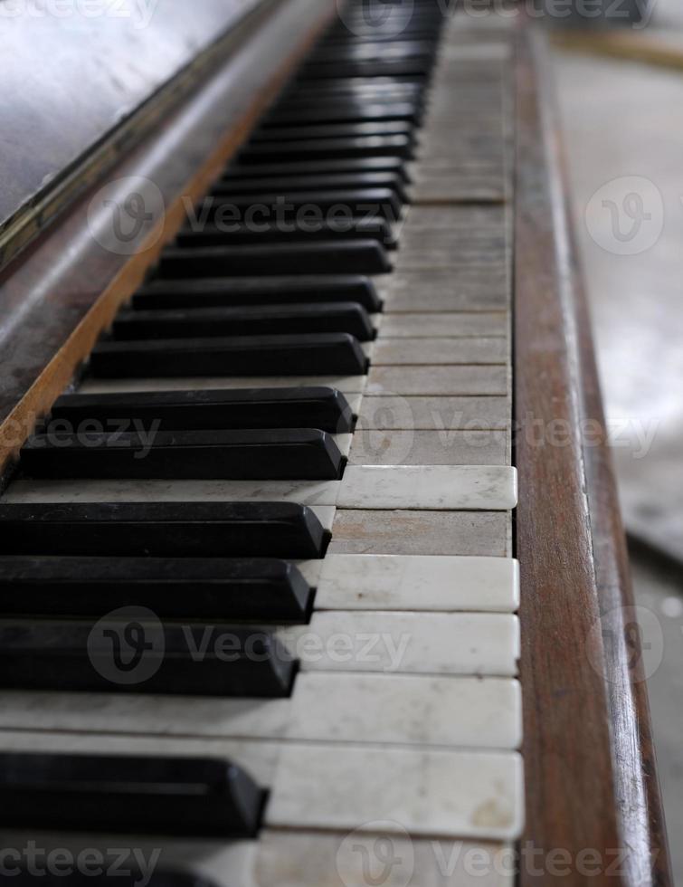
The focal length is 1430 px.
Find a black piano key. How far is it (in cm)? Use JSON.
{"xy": [184, 453], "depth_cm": 40.8}
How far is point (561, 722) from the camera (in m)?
0.32
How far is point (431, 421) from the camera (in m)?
0.43
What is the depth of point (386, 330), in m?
0.48
